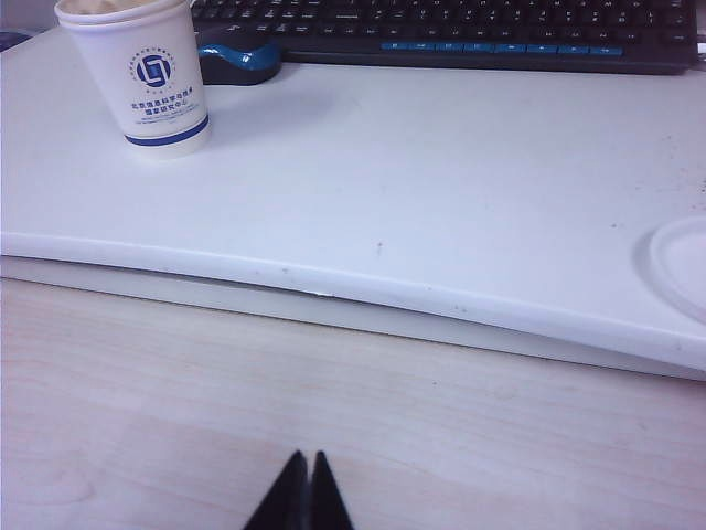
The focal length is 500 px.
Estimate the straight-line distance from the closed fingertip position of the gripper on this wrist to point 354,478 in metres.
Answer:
0.149

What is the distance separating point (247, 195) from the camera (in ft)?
0.969

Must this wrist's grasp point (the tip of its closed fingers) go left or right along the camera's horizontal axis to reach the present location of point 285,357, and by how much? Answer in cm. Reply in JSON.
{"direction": "left", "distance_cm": 3.3}

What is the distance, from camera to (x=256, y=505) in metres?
0.225

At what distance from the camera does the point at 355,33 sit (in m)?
0.424

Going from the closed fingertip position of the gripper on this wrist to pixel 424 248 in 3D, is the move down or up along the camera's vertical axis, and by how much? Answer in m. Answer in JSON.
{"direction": "up", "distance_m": 0.044}

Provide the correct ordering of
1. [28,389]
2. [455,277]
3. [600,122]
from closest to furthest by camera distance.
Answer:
[455,277], [28,389], [600,122]

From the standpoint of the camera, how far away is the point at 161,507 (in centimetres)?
22.6

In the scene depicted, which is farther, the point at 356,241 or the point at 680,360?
the point at 356,241

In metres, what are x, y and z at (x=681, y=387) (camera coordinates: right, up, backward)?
(0.160, -0.061, -0.250)

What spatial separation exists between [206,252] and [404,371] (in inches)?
4.85

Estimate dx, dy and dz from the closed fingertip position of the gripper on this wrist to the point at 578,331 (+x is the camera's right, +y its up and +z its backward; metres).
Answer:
(0.102, 0.008, -0.118)

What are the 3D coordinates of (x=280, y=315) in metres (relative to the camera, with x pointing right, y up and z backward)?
(-0.044, -0.029, -0.279)

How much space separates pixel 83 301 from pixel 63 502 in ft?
0.441

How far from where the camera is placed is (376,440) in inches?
9.67

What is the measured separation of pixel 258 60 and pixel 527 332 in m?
0.302

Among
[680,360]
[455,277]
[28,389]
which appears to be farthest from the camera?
[28,389]

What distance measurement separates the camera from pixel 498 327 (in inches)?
8.84

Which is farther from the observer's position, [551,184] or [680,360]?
[551,184]

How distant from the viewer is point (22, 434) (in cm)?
25.6

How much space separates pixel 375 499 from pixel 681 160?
249 mm

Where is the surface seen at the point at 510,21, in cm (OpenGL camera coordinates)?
(11.9, 19.0, -39.7)

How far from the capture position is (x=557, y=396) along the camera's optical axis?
10.06 inches

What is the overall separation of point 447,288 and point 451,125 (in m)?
0.149

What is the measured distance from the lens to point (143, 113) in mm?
304

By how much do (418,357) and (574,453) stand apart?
0.088 metres

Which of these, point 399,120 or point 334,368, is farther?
point 399,120
